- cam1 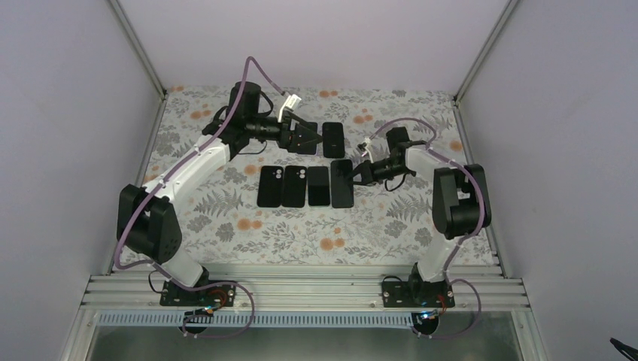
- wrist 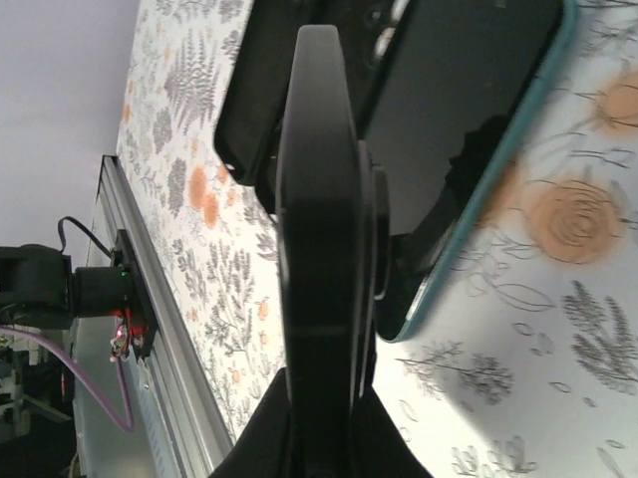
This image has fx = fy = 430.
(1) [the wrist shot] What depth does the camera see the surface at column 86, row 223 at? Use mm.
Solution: 801 mm
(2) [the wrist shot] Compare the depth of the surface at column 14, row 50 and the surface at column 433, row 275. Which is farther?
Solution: The surface at column 14, row 50
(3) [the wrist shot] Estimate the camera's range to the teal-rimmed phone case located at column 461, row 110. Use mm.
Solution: 163 mm
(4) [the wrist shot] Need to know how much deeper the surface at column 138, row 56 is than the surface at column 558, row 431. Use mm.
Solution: 453 mm
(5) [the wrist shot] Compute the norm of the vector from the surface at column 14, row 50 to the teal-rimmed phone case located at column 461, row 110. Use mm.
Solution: 692 mm
